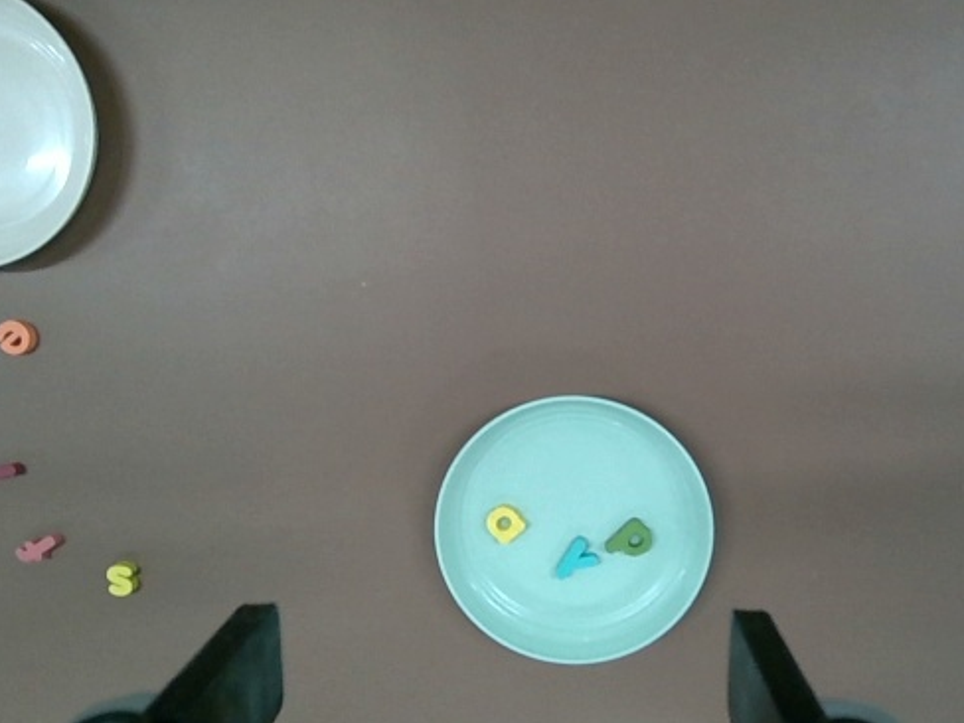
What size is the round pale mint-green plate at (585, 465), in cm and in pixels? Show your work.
True span ≈ 19.6 cm
Edges: (435, 530), (712, 530)
Span in the image = 712 − 435 = 277 px
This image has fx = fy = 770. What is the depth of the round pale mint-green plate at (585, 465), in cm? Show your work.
Distance from the camera = focal length × true span ÷ span in the image = 770 × 19.6 ÷ 277 = 54.5 cm
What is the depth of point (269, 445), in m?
0.571
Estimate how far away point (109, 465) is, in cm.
57.9
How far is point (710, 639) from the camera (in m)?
0.570
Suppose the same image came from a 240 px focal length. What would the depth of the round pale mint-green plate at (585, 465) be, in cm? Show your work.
Distance from the camera = focal length × true span ÷ span in the image = 240 × 19.6 ÷ 277 = 17.0 cm
